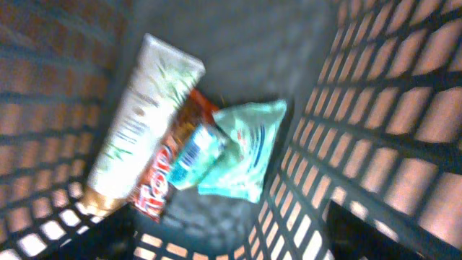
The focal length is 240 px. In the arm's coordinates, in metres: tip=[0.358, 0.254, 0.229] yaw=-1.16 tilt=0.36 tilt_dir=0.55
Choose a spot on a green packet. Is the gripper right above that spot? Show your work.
Green packet: at (249, 121)
Going straight down, the gripper lands at: (239, 146)
Gap right in the image ≈ 0.011 m
Gap up in the image ≈ 0.028 m
Image right, in the arm's axes = (cos(yaw), sin(yaw)) = (cos(-1.16), sin(-1.16)) = (0.399, -0.917)
Image up, in the arm's axes = (-sin(yaw), cos(yaw)) = (0.917, 0.399)
Move = gap right · image right + gap up · image up = 0.011 · (0.399, -0.917) + 0.028 · (0.917, 0.399) = (0.030, 0.001) m
Target = tip + move = (0.358, 0.254) + (0.030, 0.001) = (0.388, 0.255) m
Length of the move = √(0.030² + 0.001²) = 0.030 m
Lined up (within 0.02 m)? 0.030 ≥ 0.02, so no
